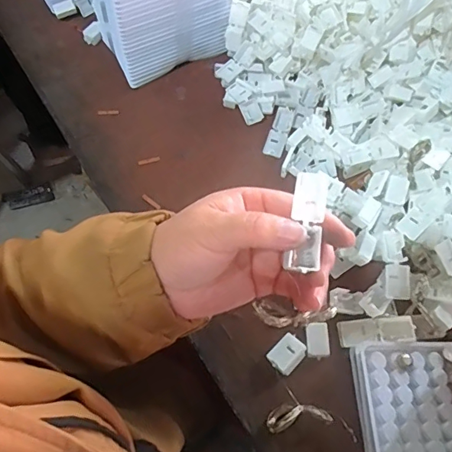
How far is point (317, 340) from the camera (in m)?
0.35
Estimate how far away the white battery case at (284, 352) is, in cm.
35.1
